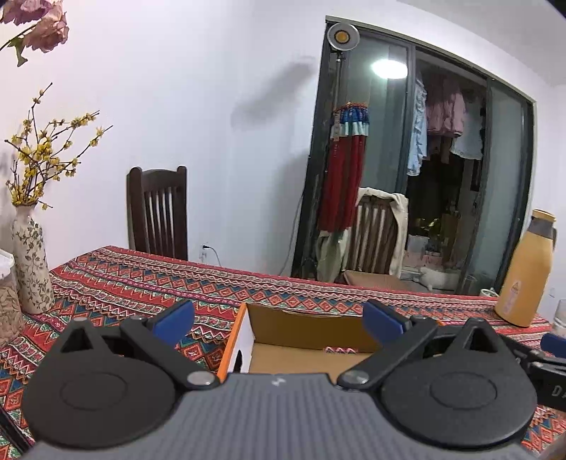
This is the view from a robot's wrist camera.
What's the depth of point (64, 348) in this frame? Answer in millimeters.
Approximately 62 mm.
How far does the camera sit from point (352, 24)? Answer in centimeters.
About 155.8 cm from the camera.
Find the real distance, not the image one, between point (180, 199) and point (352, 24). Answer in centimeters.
approx 190.5 cm
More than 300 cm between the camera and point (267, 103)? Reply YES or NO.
NO
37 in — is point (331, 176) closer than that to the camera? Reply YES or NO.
NO
